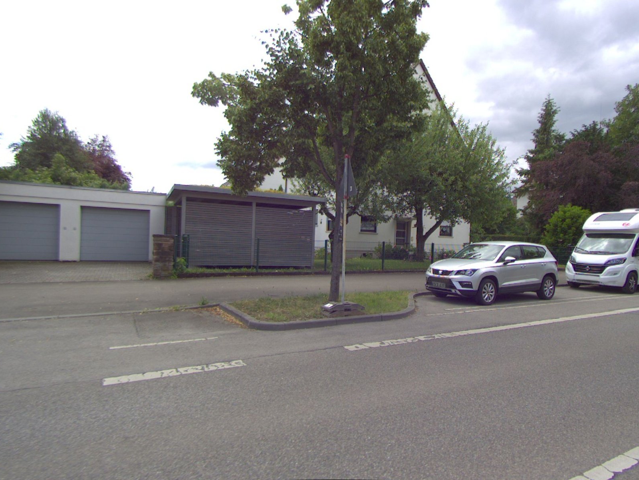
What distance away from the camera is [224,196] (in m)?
14.0

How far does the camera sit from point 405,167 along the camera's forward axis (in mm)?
15275

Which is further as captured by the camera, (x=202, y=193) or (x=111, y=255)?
(x=111, y=255)

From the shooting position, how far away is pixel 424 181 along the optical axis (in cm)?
1610

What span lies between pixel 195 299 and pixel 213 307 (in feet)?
2.04

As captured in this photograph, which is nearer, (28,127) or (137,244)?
(137,244)

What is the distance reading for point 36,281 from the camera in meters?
10.0

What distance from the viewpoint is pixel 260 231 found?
47.7 ft

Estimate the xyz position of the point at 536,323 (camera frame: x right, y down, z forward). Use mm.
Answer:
(4181, 1531, 7367)

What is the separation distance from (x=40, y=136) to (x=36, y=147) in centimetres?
98

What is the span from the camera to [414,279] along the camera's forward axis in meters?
13.2

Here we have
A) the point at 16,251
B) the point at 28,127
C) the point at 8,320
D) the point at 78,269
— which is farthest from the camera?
the point at 28,127

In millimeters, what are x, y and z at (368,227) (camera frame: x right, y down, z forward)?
(2949, -727, 23529)

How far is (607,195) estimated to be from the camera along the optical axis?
84.4 feet

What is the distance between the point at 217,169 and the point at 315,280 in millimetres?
4480

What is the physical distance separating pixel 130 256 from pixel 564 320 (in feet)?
49.3

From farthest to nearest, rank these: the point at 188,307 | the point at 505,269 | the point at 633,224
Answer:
the point at 633,224 → the point at 505,269 → the point at 188,307

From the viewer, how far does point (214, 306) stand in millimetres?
8321

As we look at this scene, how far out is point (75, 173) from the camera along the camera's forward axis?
95.0ft

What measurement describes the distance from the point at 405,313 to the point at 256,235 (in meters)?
6.42

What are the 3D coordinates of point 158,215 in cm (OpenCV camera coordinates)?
(-646, -95, 1615)

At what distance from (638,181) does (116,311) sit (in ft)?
107

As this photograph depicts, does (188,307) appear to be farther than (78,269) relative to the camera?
No
